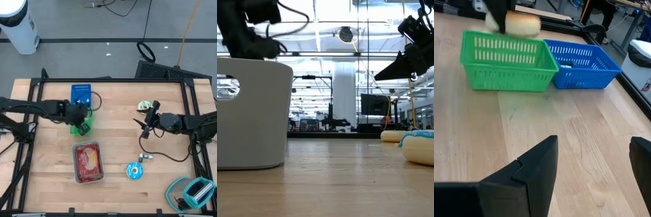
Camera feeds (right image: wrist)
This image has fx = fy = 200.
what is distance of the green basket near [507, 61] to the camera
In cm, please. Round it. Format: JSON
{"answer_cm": 41}
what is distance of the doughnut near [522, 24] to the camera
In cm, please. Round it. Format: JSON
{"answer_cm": 31}
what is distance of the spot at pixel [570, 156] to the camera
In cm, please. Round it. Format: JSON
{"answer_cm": 28}
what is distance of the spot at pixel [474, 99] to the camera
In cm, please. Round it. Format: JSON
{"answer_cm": 33}
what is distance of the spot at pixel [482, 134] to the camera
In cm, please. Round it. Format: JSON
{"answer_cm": 28}
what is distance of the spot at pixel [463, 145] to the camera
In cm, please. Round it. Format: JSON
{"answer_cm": 27}
